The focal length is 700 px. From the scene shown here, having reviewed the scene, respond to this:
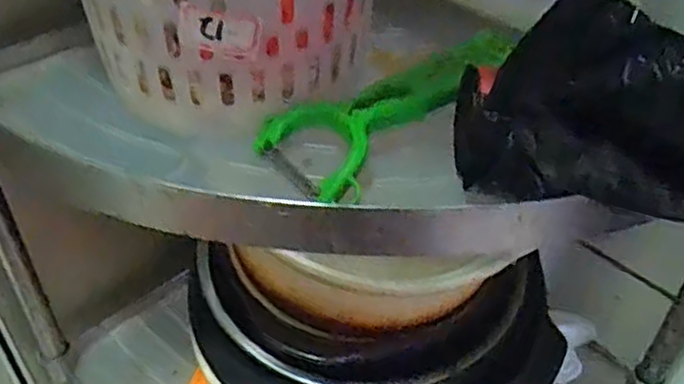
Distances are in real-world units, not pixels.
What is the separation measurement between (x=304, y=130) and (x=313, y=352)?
0.148 metres

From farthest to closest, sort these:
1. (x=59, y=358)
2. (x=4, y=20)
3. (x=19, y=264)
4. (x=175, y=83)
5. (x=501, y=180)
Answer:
(x=59, y=358), (x=19, y=264), (x=4, y=20), (x=175, y=83), (x=501, y=180)

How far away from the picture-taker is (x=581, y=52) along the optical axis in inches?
9.87

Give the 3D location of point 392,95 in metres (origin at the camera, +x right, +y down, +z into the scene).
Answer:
(0.025, -0.048, 0.353)

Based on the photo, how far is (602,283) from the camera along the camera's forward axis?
0.572m

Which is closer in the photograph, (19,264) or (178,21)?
(178,21)

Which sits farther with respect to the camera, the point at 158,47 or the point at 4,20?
the point at 4,20

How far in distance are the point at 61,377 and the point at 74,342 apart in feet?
0.093

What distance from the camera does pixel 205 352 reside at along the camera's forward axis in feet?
1.584

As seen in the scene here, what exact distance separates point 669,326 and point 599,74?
31.0 centimetres

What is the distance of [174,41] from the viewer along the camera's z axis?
1.063 feet

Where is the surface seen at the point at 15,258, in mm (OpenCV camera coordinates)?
(-219, 45, 471)

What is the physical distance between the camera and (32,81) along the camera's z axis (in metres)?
0.410

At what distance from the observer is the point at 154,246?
0.604 metres

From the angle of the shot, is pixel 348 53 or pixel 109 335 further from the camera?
pixel 109 335

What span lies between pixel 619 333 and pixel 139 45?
0.432 meters

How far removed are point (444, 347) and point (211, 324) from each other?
160 millimetres

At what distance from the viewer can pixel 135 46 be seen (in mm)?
338

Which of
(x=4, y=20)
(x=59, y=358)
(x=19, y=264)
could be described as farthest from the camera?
(x=59, y=358)

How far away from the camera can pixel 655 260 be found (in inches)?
19.47

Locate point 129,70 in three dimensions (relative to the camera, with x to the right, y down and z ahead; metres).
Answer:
(-0.106, -0.061, 0.353)

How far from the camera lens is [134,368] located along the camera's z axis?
57.2 cm

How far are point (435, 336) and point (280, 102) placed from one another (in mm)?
176
